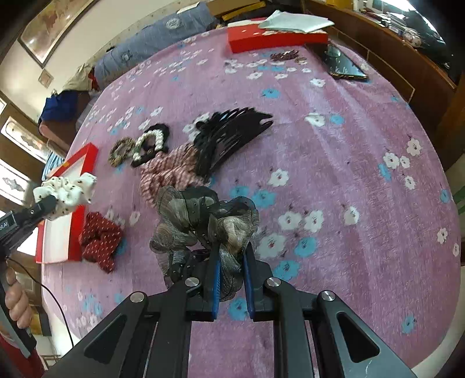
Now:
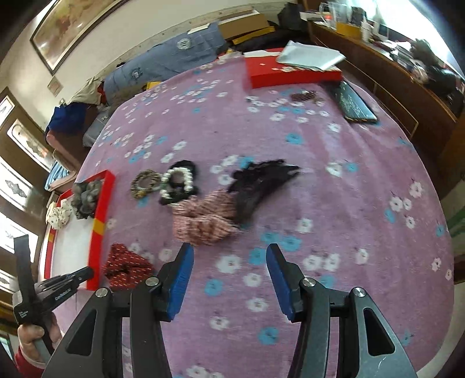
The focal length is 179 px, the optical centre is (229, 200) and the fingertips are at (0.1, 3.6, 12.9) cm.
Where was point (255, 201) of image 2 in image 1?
[221, 152]
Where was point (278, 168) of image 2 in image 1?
[248, 116]
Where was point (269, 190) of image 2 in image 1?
[238, 141]
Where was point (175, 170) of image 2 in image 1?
[148, 134]
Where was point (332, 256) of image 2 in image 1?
[313, 214]
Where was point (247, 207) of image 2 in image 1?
[210, 158]
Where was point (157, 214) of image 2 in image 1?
[130, 178]
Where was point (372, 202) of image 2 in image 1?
[362, 156]
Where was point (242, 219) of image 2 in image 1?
[207, 173]
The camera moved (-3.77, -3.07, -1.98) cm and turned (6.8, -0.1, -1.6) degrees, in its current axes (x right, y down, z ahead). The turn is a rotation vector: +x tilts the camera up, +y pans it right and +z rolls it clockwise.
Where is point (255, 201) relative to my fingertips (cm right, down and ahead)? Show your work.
In image 1: (221, 152)
Lens distortion: small
With the camera's turn undone = (221, 152) rotated by (-6.8, 0.1, 1.6) degrees = (223, 174)
Parallax in x = 223 - 255 = -32 px
Pixels from centre = 223 - 229 = -6 px
Depth = (focal length · move right - pixels from centre · move ahead) / parallax = (179 · (-3.77) - (-6) · (-1.98)) / (-32) = (-674.83 - 11.88) / (-32) = -686.71 / (-32) = 21.5 cm
Right of the camera = (x - centre x) · depth / focal length = (255 - 229) · 21.5 / 179 = 3.1 cm
Down from the camera = (y - centre y) · depth / focal length = (201 - 200) · 21.5 / 179 = 0.1 cm
From the fingertips = (right, down, depth) - fingertips = (3.1, 0.1, 21.5) - (0.1, 3.6, 12.9) = (3.0, -3.5, 8.6) cm
Would closing now pinch that exact spot? no
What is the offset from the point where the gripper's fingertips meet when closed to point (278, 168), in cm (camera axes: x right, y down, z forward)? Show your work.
In image 1: (248, 116)
Lens distortion: small
With the camera's turn undone = (248, 116) rotated by (-6.8, 0.1, 1.6) degrees = (249, 141)
Parallax in x = 249 - 278 = -29 px
Pixels from centre = 249 - 229 = 20 px
Depth = (focal length · move right - pixels from centre · move ahead) / parallax = (179 · (-3.77) - 20 · (-1.98)) / (-29) = (-674.83 - (-39.6)) / (-29) = -635.23 / (-29) = 21.9 cm
Right of the camera ≈ 6.3 cm
Down from the camera ≈ -4.0 cm
From the fingertips = (right, down, depth) - fingertips = (6.3, -4.0, 21.9) - (0.1, 3.6, 12.9) = (6.2, -7.6, 9.0) cm
Would closing now pinch that exact spot? no
